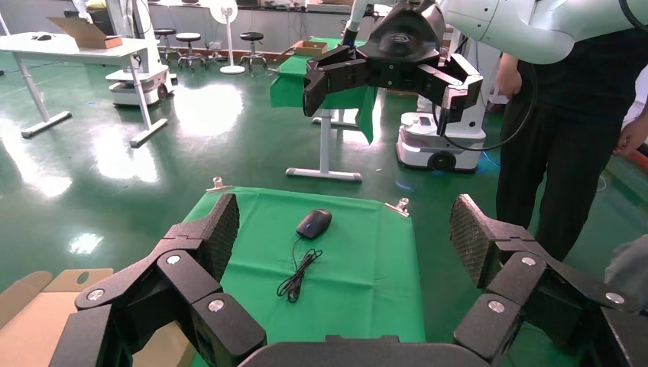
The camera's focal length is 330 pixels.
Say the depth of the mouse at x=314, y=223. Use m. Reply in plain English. It's 0.84 m away.
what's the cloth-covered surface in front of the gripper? A table covered with a green cloth
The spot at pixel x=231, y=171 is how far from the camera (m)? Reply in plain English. Looks like 2.58 m.
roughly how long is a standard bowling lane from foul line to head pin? It's 60 feet, or about 18.3 metres.
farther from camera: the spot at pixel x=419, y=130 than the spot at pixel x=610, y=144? Yes
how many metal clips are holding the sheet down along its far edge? Two clips
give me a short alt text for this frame A robot gripper faces a black computer mouse with its cable bundled up, in a robotics lab.
